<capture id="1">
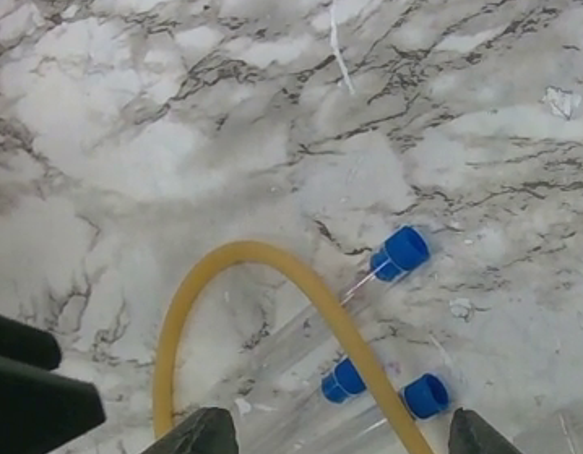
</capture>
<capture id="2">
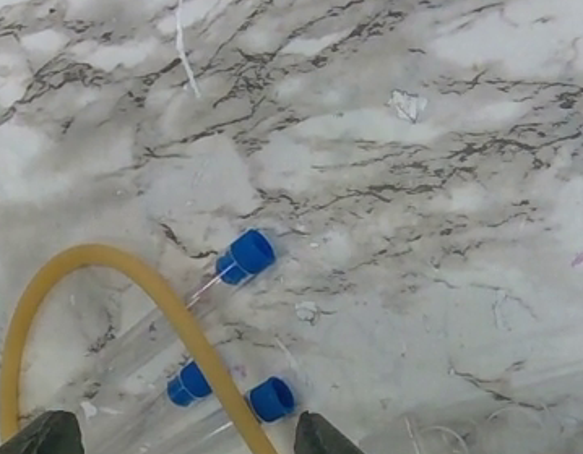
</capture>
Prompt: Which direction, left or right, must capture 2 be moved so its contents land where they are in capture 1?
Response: right

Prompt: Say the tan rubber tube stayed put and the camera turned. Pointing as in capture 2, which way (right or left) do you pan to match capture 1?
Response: left

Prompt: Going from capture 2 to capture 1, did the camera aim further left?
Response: yes

